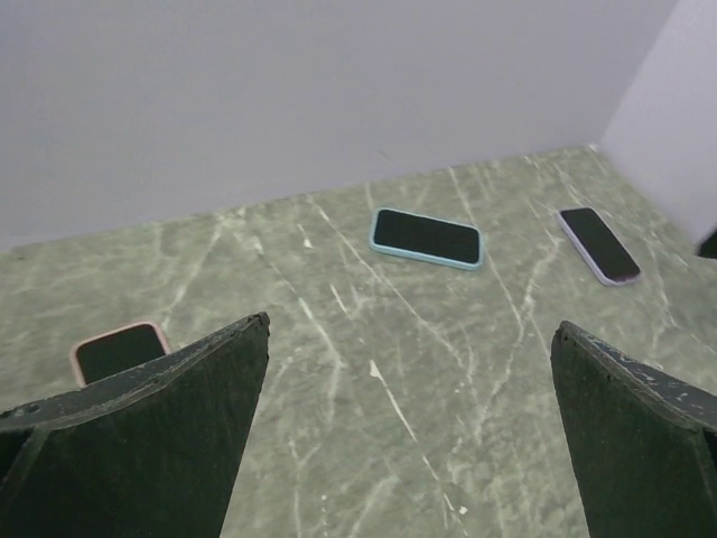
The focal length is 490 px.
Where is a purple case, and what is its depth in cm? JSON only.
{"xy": [597, 244], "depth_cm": 73.2}
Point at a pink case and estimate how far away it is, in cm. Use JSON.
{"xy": [120, 350], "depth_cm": 45.7}
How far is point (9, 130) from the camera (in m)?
0.442
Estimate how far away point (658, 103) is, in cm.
84.0
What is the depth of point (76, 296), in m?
0.494
